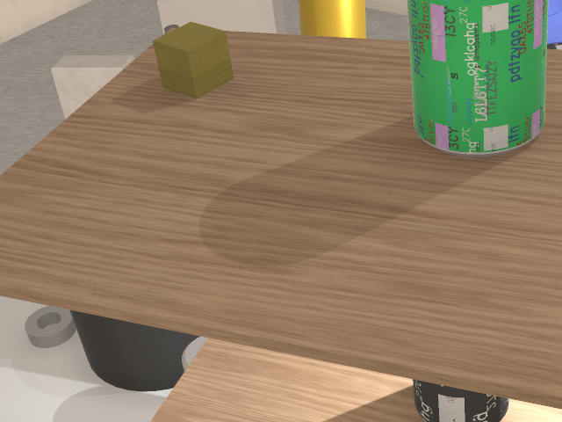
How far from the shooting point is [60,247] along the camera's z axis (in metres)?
0.452

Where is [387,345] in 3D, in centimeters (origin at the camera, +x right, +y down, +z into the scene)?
(4.1, 5.2, 36.7)

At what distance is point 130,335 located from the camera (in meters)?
1.052

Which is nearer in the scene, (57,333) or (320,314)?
(320,314)

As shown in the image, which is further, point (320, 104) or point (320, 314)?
point (320, 104)

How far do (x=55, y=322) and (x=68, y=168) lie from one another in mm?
754

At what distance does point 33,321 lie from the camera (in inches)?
47.57

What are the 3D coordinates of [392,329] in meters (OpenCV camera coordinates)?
(0.044, 0.047, 0.374)

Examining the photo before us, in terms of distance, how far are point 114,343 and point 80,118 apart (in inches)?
21.52

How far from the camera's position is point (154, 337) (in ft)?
3.459

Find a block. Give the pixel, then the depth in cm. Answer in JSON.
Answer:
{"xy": [193, 60], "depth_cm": 55.2}

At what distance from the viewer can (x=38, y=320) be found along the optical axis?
121.2 cm

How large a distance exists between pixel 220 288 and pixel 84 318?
0.690 metres

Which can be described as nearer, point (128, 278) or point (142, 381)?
point (128, 278)

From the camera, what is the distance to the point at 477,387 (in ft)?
1.139

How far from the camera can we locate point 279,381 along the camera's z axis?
28.33 inches

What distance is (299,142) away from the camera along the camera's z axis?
0.505m

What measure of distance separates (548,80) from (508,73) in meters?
0.096
